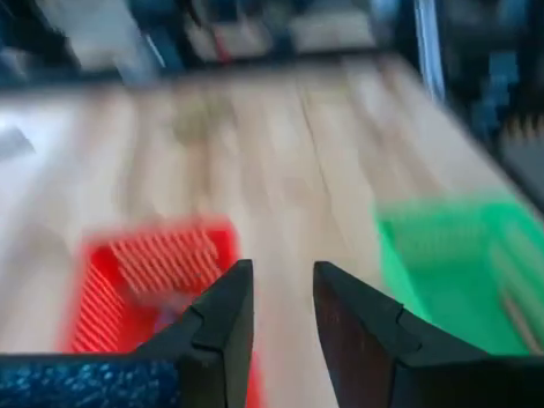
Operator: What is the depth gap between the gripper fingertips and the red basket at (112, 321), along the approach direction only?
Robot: The red basket at (112, 321) is 0.134m ahead.
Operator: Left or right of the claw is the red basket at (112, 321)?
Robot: I'm going with left.
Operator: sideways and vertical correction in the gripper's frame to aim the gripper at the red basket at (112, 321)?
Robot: Go 0.112m left and 0.115m down.
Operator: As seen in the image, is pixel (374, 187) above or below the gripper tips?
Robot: In the image, pixel (374, 187) is above the gripper tips.
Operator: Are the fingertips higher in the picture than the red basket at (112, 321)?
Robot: Yes.
